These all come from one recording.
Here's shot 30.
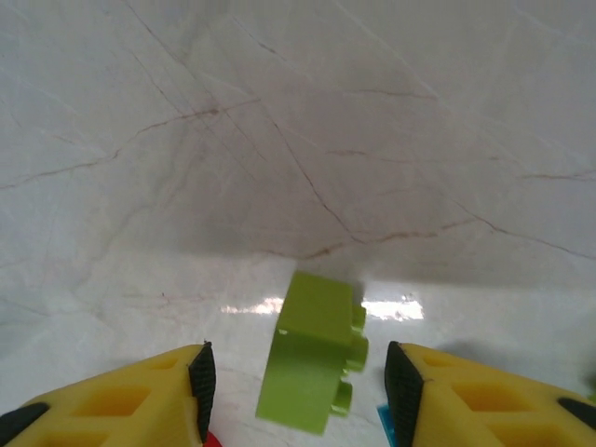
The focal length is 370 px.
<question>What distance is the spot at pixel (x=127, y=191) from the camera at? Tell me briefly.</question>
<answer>Around 4.7 inches.</answer>
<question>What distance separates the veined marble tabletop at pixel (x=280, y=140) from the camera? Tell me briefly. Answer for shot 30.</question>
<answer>Approximately 4.2 inches.</answer>
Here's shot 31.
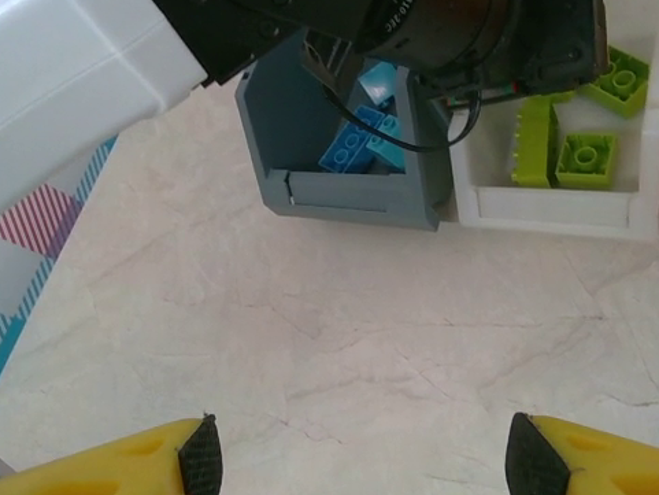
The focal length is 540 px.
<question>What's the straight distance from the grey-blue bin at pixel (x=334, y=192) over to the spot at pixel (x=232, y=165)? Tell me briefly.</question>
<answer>It's about 8.0 inches.</answer>
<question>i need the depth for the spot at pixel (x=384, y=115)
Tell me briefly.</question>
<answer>Maybe 17.5 inches.</answer>
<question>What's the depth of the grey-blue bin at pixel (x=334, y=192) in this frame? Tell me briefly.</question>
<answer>Depth: 15.8 inches.</answer>
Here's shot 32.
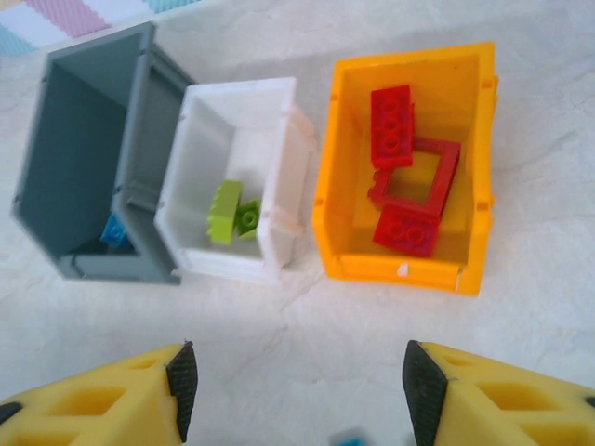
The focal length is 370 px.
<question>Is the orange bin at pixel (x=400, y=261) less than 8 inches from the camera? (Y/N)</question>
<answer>N</answer>
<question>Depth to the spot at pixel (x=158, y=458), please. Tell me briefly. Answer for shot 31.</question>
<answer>The spot at pixel (x=158, y=458) sits about 3.0 inches away.</answer>
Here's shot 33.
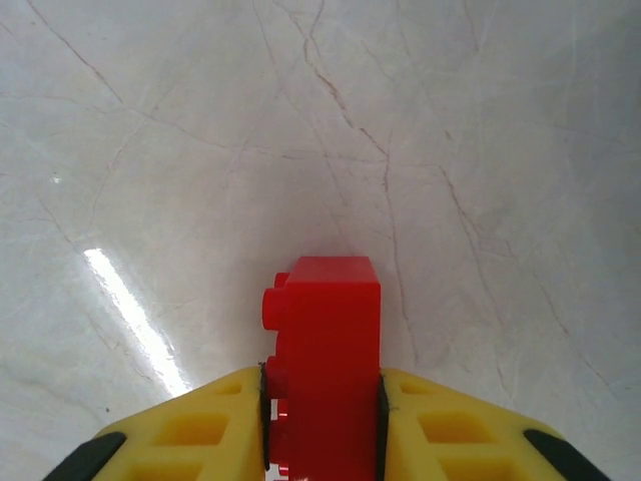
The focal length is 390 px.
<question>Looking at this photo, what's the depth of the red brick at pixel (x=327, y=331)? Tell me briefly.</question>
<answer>Somewhere near 3.2 inches.</answer>
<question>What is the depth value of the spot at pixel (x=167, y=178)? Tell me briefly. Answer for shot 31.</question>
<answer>Approximately 24.6 inches.</answer>
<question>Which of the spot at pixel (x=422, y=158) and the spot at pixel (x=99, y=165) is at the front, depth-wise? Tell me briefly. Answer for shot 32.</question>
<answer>The spot at pixel (x=422, y=158) is closer.</answer>
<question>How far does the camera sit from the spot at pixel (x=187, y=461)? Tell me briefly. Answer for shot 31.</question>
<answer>Somewhere near 3.1 inches.</answer>
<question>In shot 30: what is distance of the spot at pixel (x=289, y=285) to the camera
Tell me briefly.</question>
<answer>Roughly 4.7 inches.</answer>
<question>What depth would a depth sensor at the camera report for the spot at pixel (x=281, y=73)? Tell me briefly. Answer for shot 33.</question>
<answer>Depth: 4.0 inches.</answer>
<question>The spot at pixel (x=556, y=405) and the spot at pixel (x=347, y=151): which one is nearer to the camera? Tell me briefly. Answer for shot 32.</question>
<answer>Going with the spot at pixel (x=556, y=405).</answer>
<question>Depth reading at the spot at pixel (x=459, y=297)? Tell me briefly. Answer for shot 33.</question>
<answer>About 4.4 inches.</answer>
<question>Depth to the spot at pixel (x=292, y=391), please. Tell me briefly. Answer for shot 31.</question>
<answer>16.6 inches, roughly.</answer>
